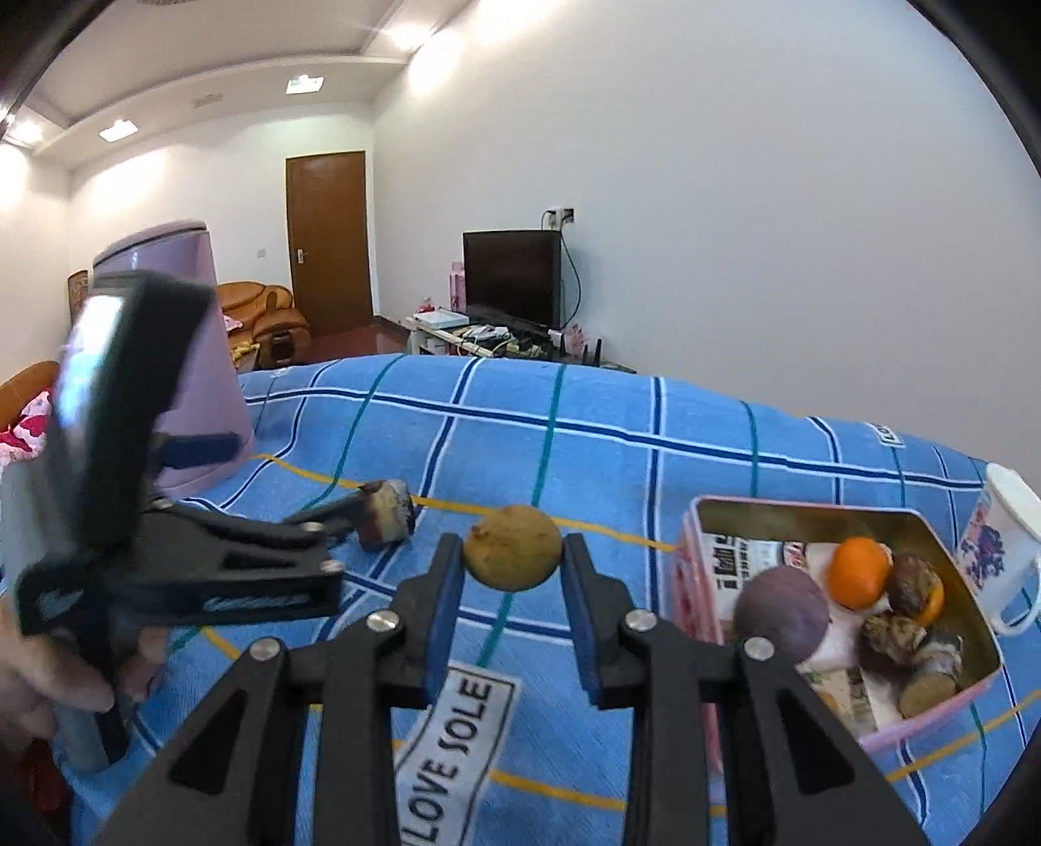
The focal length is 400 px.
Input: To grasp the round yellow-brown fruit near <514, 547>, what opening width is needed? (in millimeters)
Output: 28mm.
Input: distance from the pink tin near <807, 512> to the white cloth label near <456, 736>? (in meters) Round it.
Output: 0.23m.
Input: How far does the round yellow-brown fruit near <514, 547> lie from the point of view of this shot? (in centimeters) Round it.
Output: 11cm.
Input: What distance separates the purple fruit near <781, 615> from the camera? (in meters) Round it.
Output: 0.13m.
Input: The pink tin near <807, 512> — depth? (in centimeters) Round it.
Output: 19cm.
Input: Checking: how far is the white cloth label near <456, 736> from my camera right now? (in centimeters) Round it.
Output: 13cm.
